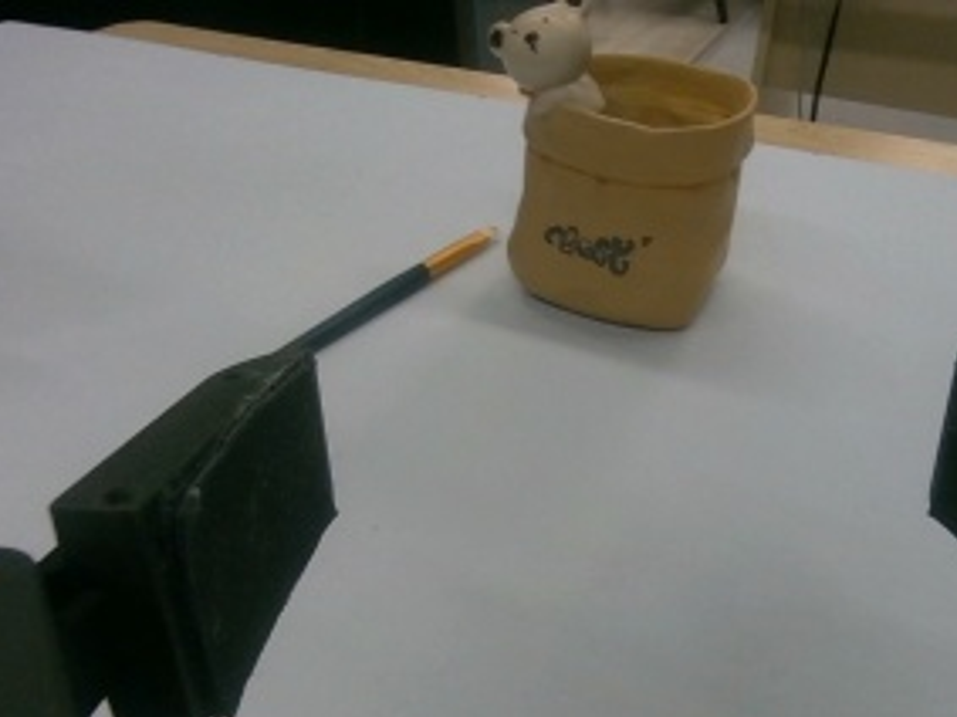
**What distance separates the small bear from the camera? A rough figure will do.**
222 mm

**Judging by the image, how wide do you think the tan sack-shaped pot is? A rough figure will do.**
72 mm

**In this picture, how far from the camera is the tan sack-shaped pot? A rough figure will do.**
250 mm

